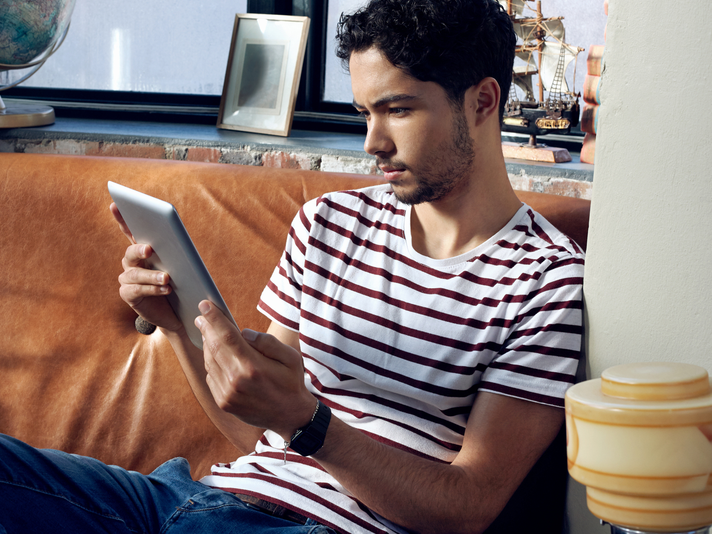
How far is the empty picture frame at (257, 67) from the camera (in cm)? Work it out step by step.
Opposite edges: (273, 14), (252, 132)
Physical size: about 28.5 cm
Apparent size = sqrt((273 - 252)^2 + (132 - 14)^2) = 120 px
Focal length: about 740 px
Distance from the camera = focal length * physical size / apparent size = 740 * 28.5 / 120 = 175.8 cm
